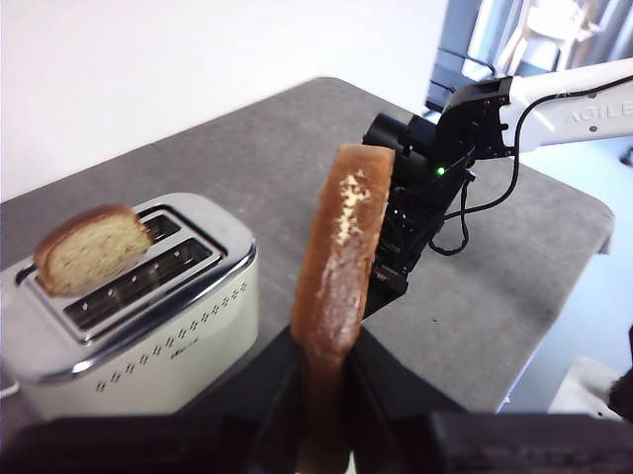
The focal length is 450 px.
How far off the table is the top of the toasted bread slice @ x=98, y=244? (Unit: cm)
22.2 centimeters.

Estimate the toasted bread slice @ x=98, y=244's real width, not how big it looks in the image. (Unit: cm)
6.5 centimeters.

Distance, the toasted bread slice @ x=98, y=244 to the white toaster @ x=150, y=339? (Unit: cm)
11.1 centimeters.

